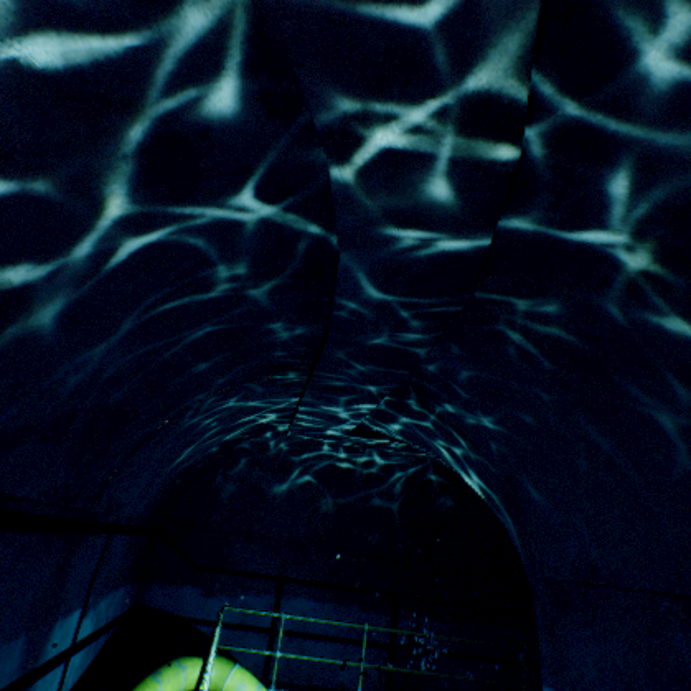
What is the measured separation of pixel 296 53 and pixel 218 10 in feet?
0.91

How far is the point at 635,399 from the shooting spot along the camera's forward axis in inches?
130

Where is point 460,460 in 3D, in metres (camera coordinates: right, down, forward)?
(1.30, 1.31, 6.00)

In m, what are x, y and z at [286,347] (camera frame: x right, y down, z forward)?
(-0.52, 0.02, 4.58)

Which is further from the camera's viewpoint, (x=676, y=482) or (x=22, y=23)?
(x=676, y=482)

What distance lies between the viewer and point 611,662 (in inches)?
165

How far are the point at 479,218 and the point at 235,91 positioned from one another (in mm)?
1220

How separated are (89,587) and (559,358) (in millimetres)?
5129

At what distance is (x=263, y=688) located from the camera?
657 cm

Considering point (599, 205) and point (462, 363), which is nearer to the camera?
point (599, 205)

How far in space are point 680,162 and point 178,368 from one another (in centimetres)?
333

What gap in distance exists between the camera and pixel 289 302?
3723mm

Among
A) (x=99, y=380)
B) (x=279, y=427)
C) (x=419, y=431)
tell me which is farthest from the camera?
(x=279, y=427)

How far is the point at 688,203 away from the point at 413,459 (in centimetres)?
702

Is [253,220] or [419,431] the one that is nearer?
[253,220]

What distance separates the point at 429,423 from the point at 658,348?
322cm

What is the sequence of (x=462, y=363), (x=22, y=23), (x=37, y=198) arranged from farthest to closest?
(x=462, y=363), (x=37, y=198), (x=22, y=23)

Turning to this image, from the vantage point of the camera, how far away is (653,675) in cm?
375

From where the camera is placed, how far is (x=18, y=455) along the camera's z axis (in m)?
3.00

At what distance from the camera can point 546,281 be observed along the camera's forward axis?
2.99 meters

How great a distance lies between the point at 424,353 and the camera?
4200mm

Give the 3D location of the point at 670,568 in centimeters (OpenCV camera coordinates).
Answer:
(219, 150, 360)

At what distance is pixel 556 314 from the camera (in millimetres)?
3219
